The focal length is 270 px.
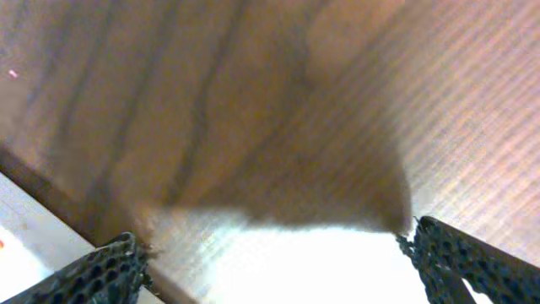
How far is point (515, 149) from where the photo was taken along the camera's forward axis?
9.6cm

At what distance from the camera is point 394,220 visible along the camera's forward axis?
10.1cm

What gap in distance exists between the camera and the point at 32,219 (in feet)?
0.298

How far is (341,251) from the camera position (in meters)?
0.103

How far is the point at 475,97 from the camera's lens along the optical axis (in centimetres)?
9.2

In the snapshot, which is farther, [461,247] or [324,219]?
[324,219]

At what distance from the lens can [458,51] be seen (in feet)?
0.291

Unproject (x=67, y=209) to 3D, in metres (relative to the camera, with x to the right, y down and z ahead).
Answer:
(-0.073, 0.021, 0.100)

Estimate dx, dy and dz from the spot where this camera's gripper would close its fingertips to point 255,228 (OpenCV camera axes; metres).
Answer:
(-0.004, -0.006, 0.006)

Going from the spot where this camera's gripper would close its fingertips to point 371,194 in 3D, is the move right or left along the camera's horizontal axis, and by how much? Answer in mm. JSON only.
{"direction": "right", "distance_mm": 38}

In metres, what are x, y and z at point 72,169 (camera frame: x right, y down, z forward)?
(-0.070, 0.007, 0.097)

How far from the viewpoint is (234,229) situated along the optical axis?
0.332 feet

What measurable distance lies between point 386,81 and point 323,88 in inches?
0.83

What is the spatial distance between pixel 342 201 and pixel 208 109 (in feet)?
0.188

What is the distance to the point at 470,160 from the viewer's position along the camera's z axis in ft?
0.316

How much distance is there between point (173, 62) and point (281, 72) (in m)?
0.036

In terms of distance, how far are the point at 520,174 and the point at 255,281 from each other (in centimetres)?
10.5

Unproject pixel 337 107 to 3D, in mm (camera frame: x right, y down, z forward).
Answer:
(23, -15, 93)

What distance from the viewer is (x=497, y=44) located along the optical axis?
8.8cm

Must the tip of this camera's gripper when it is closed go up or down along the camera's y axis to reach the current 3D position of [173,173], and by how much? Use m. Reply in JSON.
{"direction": "up", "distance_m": 0.027}

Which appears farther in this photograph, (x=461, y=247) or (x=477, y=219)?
(x=477, y=219)

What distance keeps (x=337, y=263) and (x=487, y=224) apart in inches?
2.27

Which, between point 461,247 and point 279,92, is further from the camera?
point 279,92

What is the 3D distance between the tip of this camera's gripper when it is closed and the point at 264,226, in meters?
0.009

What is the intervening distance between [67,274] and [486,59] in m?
0.139
